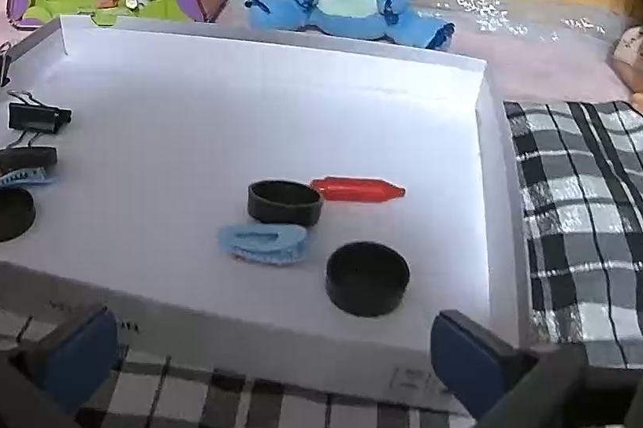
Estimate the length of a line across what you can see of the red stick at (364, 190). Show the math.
True size: about 4.4 cm
Edges: (313, 188), (405, 192)
Apparent size = sqrt((405 - 313)^2 + (192 - 188)^2) = 92 px
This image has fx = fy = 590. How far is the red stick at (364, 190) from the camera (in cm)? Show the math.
Distance = focal length * true size / apparent size = 590 * 4.4 / 92 = 28.2 cm
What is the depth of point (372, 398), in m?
0.194
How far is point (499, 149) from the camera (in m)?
0.281
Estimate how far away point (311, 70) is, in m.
0.363
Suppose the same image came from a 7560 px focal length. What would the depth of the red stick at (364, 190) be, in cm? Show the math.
Distance = focal length * true size / apparent size = 7560 * 4.4 / 92 = 361.6 cm
